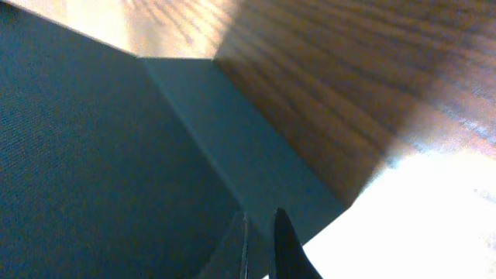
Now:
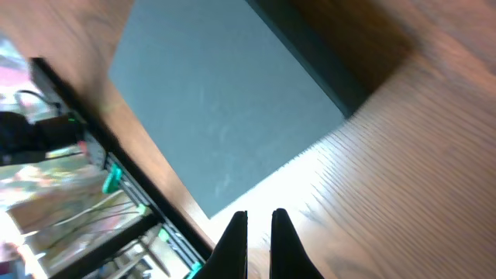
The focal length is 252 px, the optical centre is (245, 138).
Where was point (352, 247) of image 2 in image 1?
out of view
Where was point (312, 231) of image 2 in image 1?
out of view
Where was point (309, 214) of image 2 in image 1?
out of view
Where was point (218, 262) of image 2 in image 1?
on the gripper
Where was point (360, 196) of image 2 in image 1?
out of view
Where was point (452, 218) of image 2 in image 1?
out of view
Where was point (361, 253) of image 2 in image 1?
out of view
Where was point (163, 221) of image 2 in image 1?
out of view
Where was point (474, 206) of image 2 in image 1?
out of view
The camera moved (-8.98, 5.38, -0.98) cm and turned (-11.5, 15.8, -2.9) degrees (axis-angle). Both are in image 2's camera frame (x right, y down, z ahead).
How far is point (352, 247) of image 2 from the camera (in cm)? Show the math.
Same point in image 1: out of view, so can't triangulate
Depth ≈ 27.6 cm
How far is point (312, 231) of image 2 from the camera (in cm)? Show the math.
Same point in image 1: out of view, so can't triangulate
Depth ≈ 29.8 cm
